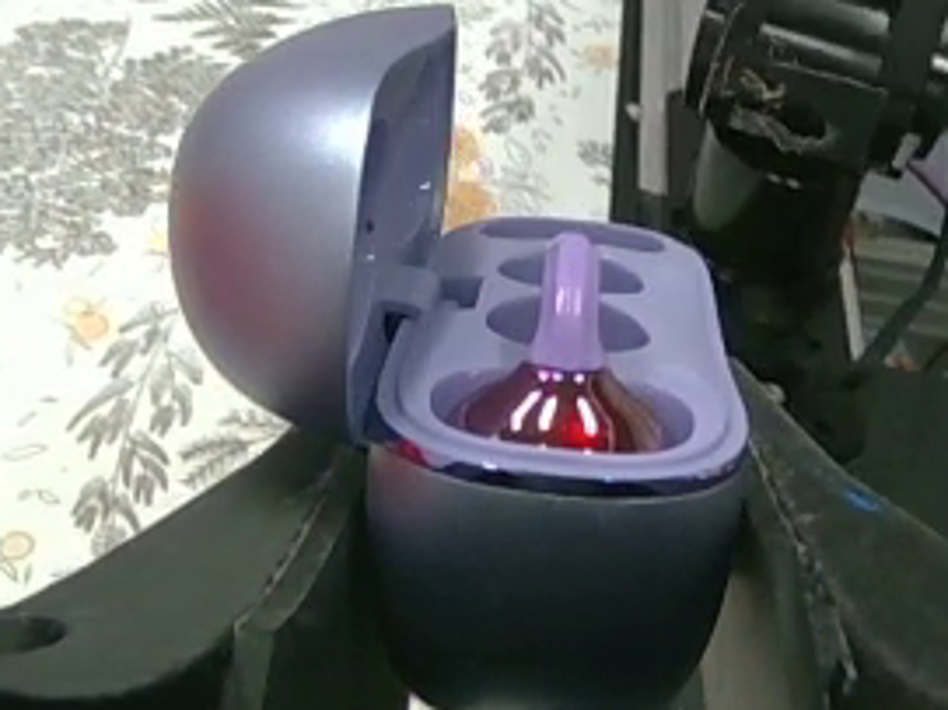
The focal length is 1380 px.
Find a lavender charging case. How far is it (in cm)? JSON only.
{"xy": [547, 578], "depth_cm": 9.0}
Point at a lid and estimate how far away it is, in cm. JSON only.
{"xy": [313, 152], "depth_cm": 8.8}
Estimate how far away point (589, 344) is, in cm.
10.2
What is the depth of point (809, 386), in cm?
49.2
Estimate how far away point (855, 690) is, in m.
0.065
